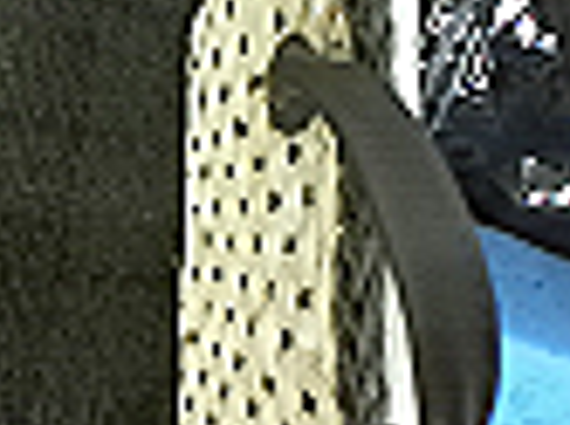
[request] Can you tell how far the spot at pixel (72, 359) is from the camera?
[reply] 0.296 m
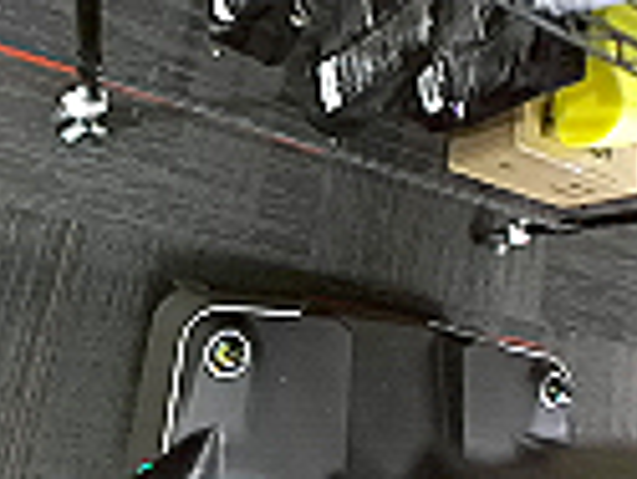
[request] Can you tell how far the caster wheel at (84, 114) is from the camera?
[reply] 0.662 m
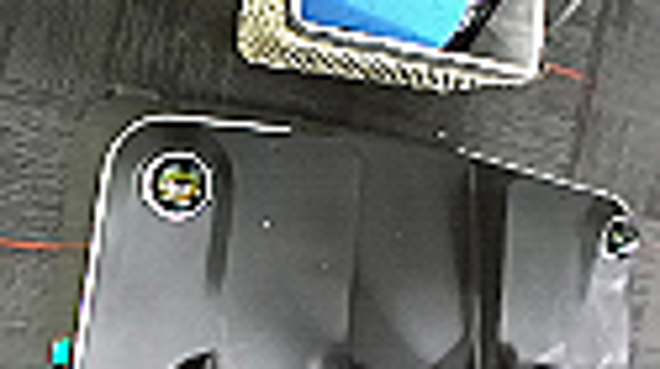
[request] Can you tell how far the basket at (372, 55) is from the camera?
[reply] 0.578 m
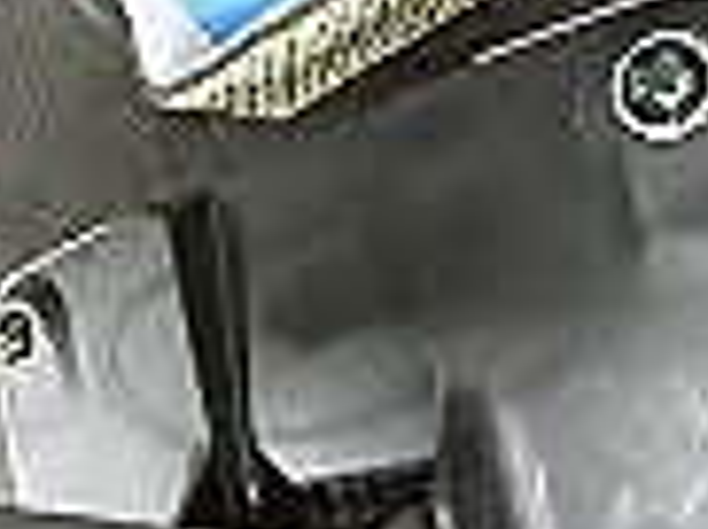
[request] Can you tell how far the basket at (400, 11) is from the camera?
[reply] 0.619 m
